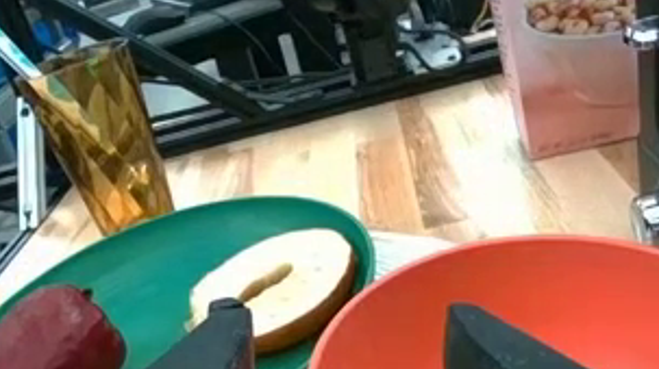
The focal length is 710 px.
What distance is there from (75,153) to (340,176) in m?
0.218

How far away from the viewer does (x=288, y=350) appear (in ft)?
1.188

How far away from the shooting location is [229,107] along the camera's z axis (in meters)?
0.770

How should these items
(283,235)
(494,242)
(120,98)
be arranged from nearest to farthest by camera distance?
(494,242)
(283,235)
(120,98)

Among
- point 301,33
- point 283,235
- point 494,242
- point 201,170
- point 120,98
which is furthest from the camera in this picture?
point 301,33

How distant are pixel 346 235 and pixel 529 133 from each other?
0.185m

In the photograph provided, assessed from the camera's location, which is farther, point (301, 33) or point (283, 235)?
point (301, 33)

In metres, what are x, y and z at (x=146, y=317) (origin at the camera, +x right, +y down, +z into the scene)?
(-0.117, 0.086, 0.446)

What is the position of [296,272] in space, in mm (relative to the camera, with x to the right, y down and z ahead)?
(-19, 49, 392)

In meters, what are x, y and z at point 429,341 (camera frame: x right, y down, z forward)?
(0.039, 0.062, 0.281)

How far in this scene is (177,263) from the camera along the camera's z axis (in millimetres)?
489

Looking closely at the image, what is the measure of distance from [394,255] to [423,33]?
0.435 metres

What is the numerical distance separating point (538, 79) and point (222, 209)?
0.243 metres

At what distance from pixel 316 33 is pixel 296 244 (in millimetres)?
957

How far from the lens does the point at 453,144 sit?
61.0 centimetres

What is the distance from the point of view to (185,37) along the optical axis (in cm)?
120.4

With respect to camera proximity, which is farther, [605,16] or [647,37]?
[605,16]

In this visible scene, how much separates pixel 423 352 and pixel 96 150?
13.94 inches

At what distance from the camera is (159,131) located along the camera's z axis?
81.9 centimetres

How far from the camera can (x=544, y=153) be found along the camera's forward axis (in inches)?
21.26

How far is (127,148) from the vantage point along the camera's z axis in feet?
1.808

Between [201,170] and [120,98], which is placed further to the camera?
[201,170]

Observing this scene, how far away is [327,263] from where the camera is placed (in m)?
0.391
